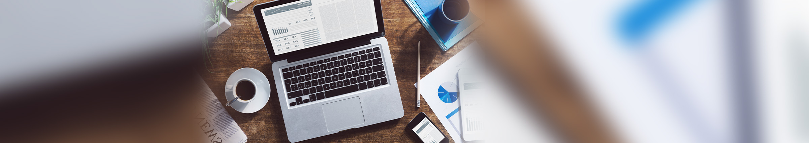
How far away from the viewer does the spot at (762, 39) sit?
approximately 42.4 centimeters
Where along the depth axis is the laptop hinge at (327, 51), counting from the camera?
approximately 90.4 centimeters
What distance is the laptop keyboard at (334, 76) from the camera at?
approximately 92.4 centimeters
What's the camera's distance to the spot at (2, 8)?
approximately 61.5 centimeters
